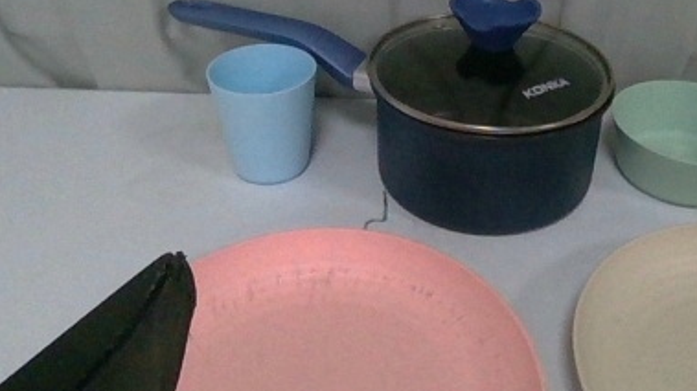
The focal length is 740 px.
Edge to edge, how wide is the light blue cup? I need it in centimeters. Reply in plain English.
Answer: Just about 6.4cm.
I want the one farther from the camera, the cream plate at [690, 375] or the light blue cup. Reply in plain English.
Answer: the light blue cup
depth of the pink plate at [363, 384]
I need it in centimeters. Reply in plain English.
Answer: 39.1cm.
Let me know the length of the light blue cup. I need it in centimeters. Reply in plain English.
Answer: About 10.3cm, I think.
